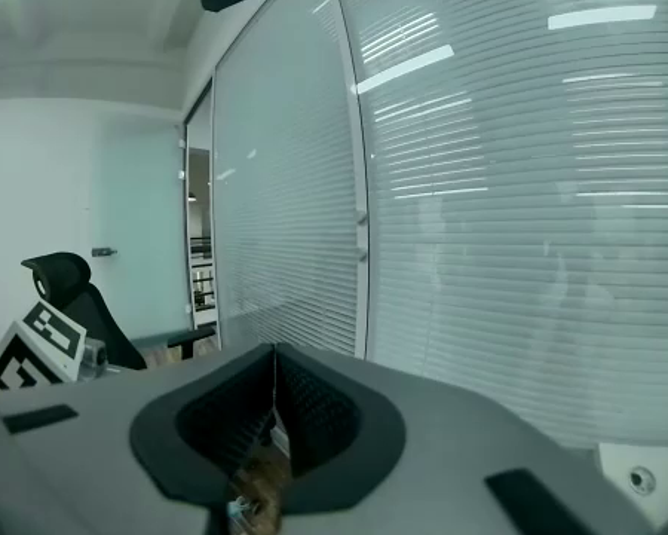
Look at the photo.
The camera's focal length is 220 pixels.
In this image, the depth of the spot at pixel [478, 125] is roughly 15 inches.
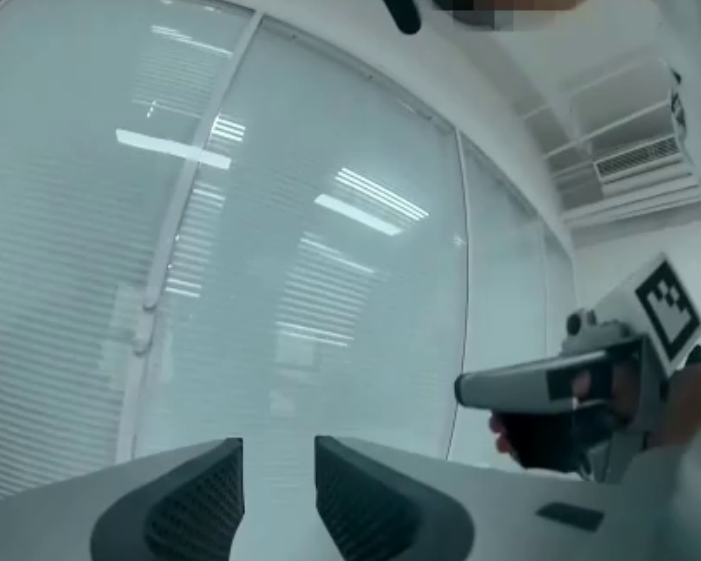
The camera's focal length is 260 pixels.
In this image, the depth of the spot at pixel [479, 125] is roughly 64 inches.
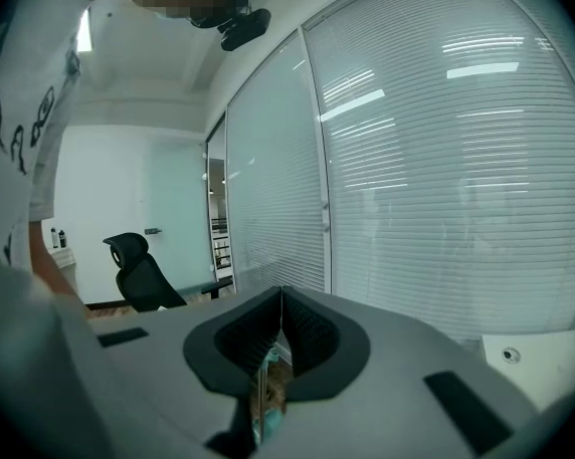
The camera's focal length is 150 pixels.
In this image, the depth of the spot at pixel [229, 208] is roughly 55 inches.
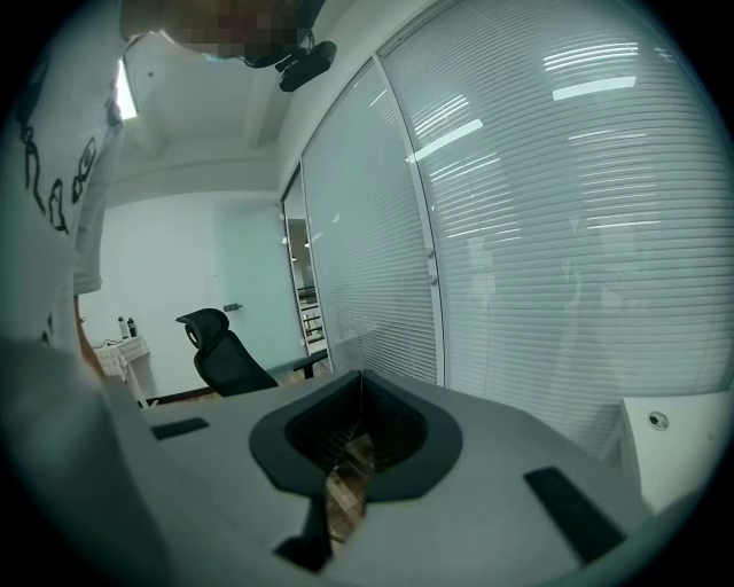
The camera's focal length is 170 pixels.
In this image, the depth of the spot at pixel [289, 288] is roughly 85 inches.
